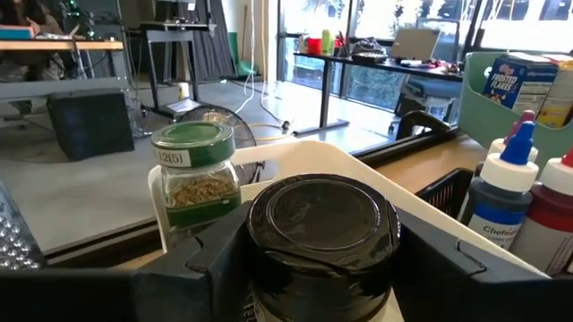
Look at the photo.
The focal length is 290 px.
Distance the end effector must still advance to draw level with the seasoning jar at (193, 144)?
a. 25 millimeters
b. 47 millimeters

b

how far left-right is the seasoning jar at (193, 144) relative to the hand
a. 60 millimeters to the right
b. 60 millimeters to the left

b

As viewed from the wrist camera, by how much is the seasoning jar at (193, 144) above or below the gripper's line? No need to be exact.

14 millimeters up.

